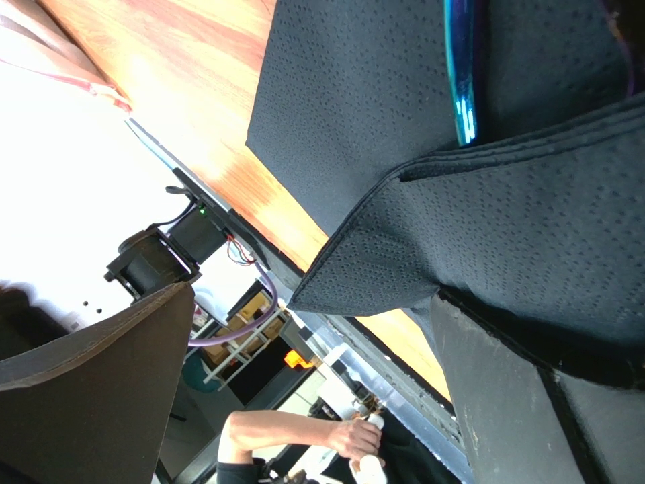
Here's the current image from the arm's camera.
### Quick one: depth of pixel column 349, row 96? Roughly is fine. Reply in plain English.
105 mm.

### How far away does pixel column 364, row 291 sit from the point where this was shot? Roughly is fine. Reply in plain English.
Approximately 155 mm.

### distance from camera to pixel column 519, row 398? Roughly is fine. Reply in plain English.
Its depth is about 91 mm.

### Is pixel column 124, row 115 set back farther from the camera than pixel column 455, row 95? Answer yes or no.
Yes.

